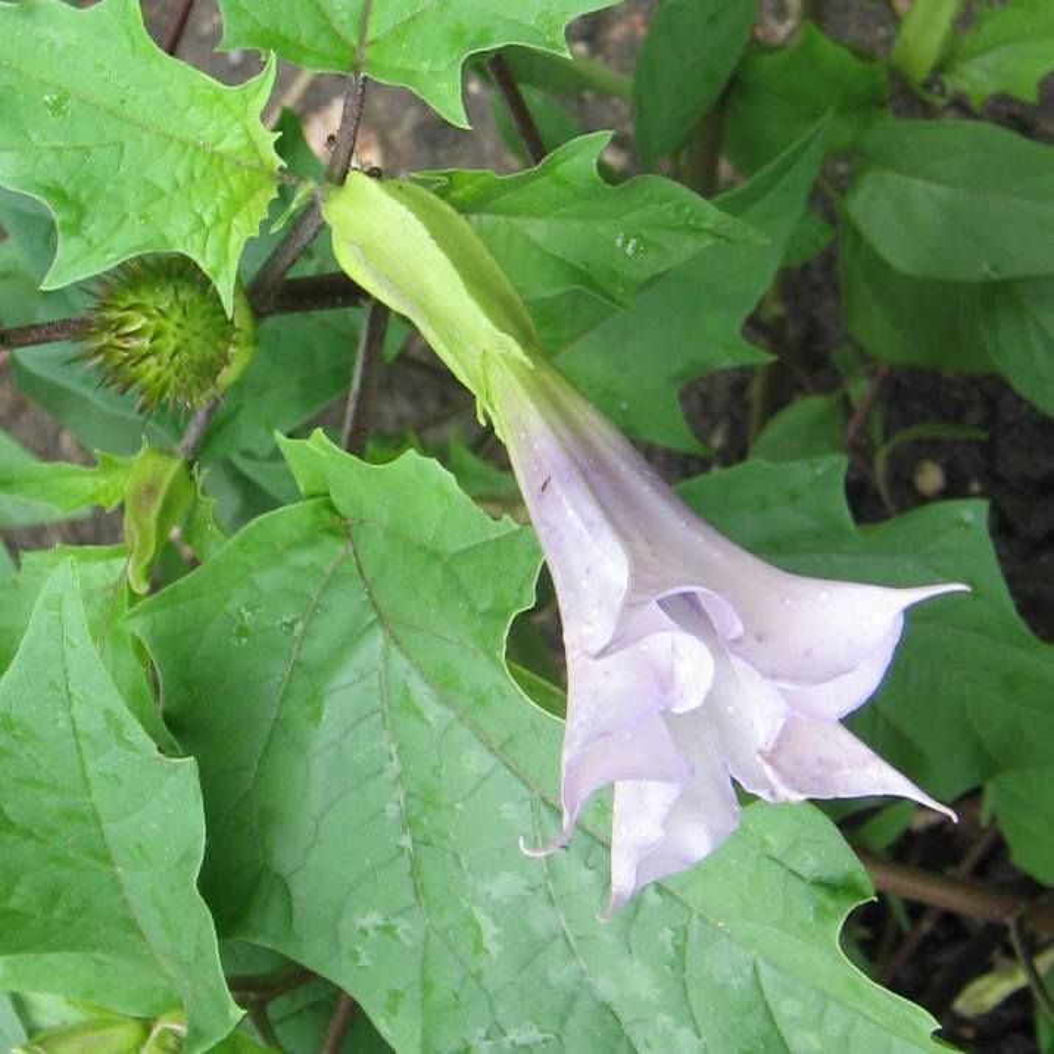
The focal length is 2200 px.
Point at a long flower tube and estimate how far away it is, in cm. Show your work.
Position in the image: (642, 579)
Edge pixels: (359, 172), (789, 797)
Size in pixels = √((789 - 359)² + (797 - 172)²) = 759 px
Real size ≈ 7.9 cm
Distance = focal length · real size / size in pixels = 2200 · 7.9 / 759 = 22.9 cm
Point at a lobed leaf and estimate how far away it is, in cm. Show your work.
Position in the image: (583, 224)
Edge pixels: (418, 177), (754, 239)
Size in pixels = √((754 - 418)² + (239 - 177)²) = 342 px
Real size ≈ 4.3 cm
Distance = focal length · real size / size in pixels = 2200 · 4.3 / 342 = 27.7 cm
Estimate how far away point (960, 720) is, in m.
0.330
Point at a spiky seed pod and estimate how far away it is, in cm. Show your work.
Position in the image: (168, 333)
Edge pixels: (93, 306), (248, 362)
Size in pixels = √((248 - 93)² + (362 - 306)²) = 165 px
Real size ≈ 2.1 cm
Distance = focal length · real size / size in pixels = 2200 · 2.1 / 165 = 28.0 cm
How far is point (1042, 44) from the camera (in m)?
0.345
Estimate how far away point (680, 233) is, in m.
0.275
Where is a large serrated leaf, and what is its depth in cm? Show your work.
Position in the image: (452, 798)
Edge pixels: (187, 580), (906, 1051)
Size in pixels = √((906 - 187)² + (1051 - 580)²) = 860 px
Real size ≈ 10.6 cm
Distance = focal length · real size / size in pixels = 2200 · 10.6 / 860 = 27.1 cm
